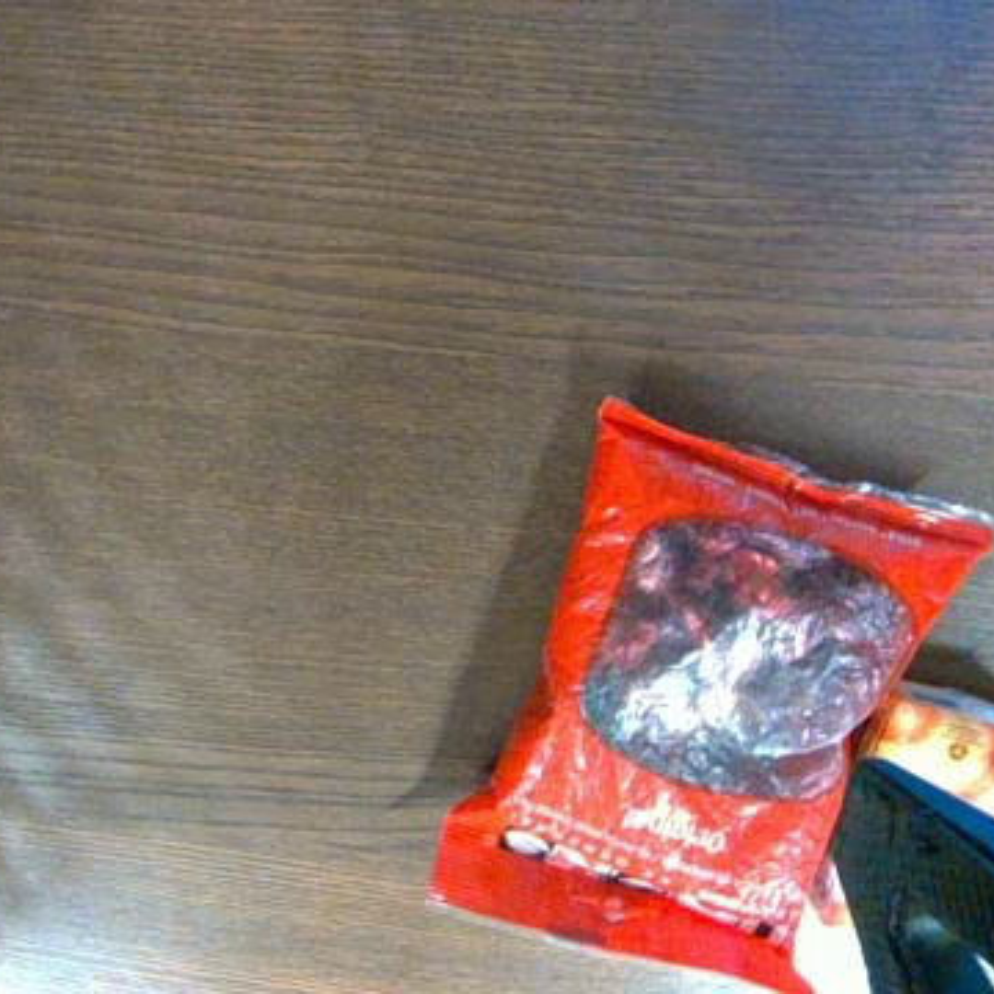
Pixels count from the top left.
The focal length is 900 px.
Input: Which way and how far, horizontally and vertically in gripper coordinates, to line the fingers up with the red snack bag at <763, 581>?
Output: It's 3.9 in right and 2.2 in down.
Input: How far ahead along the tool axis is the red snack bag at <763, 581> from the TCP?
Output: I'd say 5.5 in.
